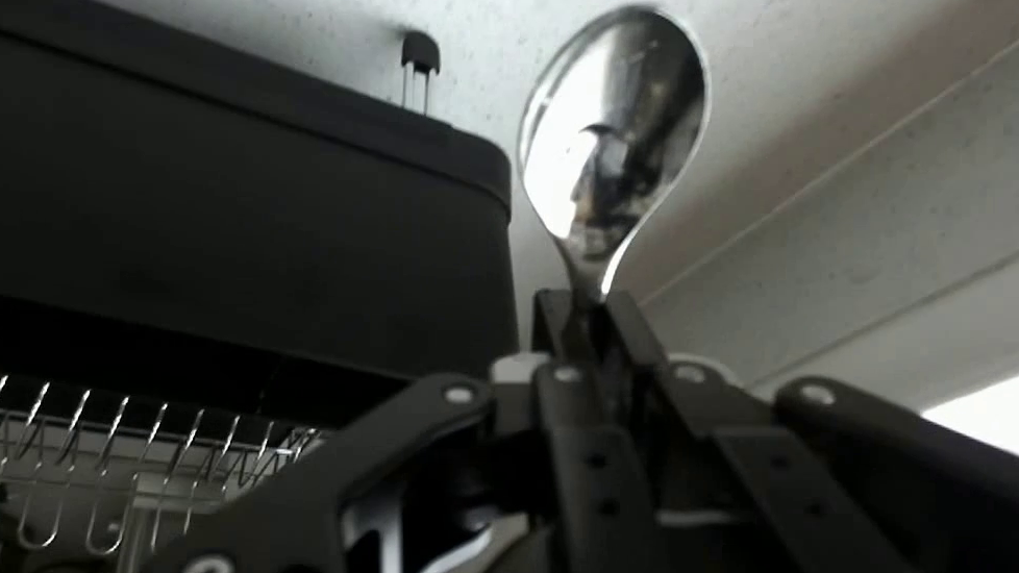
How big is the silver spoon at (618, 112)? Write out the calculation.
Actual span ~ 5.1 cm
Edge pixels: (544, 226), (677, 23)
Span in the image = sqrt((677 - 544)**2 + (226 - 23)**2) = 243 px
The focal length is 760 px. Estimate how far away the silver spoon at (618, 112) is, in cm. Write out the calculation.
Depth = focal length * actual span / span in the image = 760 * 5.1 / 243 = 16.0 cm
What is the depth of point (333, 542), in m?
0.090
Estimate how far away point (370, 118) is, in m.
0.322
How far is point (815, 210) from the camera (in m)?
0.475
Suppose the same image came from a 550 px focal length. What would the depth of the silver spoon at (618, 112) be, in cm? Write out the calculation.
Depth = focal length * actual span / span in the image = 550 * 5.1 / 243 = 11.5 cm
